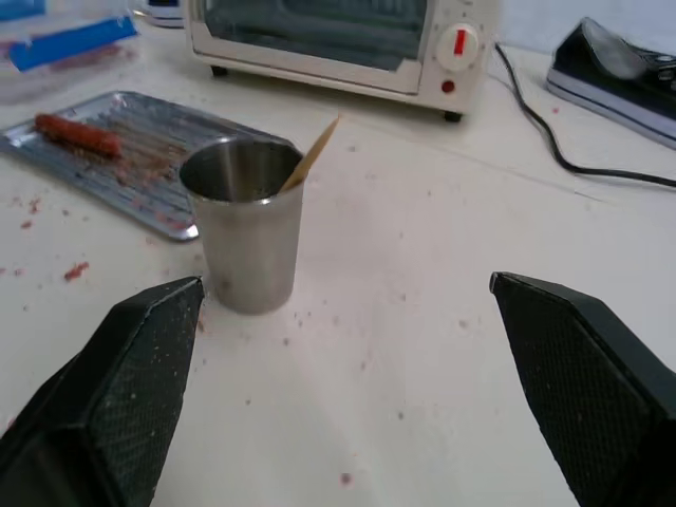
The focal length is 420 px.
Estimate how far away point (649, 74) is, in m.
0.465
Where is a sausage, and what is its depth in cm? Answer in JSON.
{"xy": [77, 134], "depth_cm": 35.6}
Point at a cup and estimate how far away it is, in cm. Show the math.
Location: (244, 227)
Opposite edges: (196, 226), (299, 226)
Span in the image = 299 - 196 = 103 px
Real span ≈ 5.0 cm
Depth = focal length · real span / span in the image = 420 · 5.0 / 103 = 20.4 cm
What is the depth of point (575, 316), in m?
0.072
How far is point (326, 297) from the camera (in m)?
0.253
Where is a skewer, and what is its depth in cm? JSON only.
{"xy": [314, 153], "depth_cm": 20.8}
